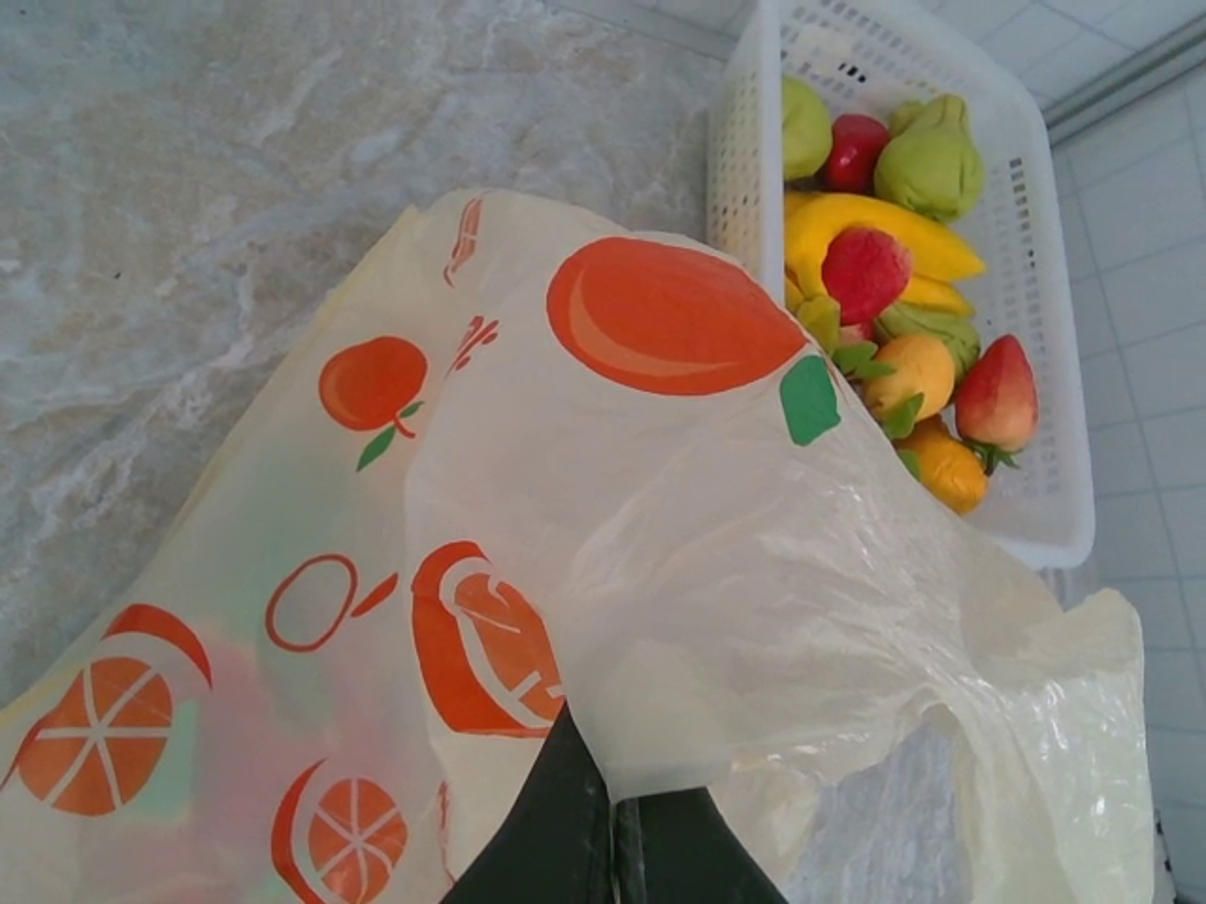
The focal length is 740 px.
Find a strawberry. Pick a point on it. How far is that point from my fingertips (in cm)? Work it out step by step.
Where the fingertips would meet: at (611, 709), depth ~ 9.6 cm
Strawberry: at (999, 396), depth ~ 44.9 cm
Forward = object depth - fingertip depth = 44.9 - 9.6 = 35.3 cm
Right of the fingertips ~ 24.2 cm
Down from the fingertips ~ -6.9 cm
Total distance = sqrt(forward**2 + right**2 + down**2) = sqrt(35.3**2 + 24.2**2 + (-6.9)**2) = 43.4 cm
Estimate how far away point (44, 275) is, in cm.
29.6
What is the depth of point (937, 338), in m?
0.477
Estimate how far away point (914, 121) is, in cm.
49.1
